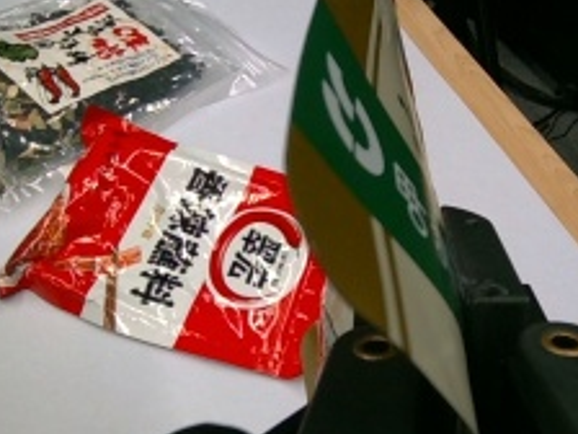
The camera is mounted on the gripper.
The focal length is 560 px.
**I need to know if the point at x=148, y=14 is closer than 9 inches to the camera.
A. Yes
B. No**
B.

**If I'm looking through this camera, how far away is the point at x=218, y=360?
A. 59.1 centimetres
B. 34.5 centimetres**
B.

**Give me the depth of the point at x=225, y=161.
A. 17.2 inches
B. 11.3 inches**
A.

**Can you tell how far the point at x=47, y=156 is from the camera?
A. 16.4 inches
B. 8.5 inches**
A.

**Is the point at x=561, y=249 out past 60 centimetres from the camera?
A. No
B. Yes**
A.

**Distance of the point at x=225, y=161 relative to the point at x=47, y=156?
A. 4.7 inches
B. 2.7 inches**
A.

